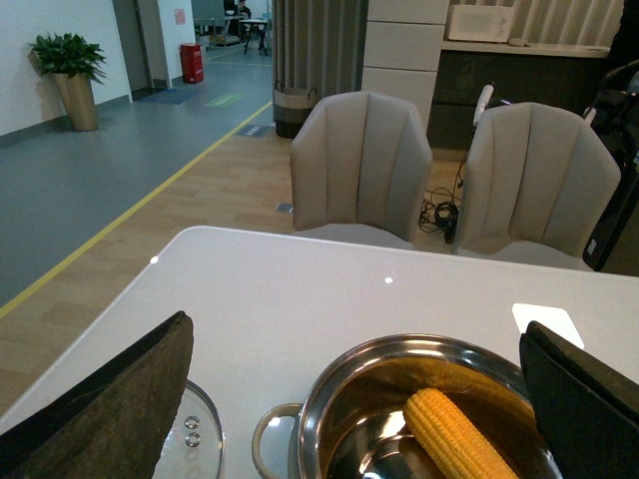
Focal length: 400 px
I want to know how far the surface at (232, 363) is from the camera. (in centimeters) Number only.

55.5

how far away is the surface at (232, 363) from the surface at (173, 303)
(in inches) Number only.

6.8

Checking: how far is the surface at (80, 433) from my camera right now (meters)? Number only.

0.061

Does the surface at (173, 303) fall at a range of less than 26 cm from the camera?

no

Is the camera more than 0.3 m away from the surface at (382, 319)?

yes

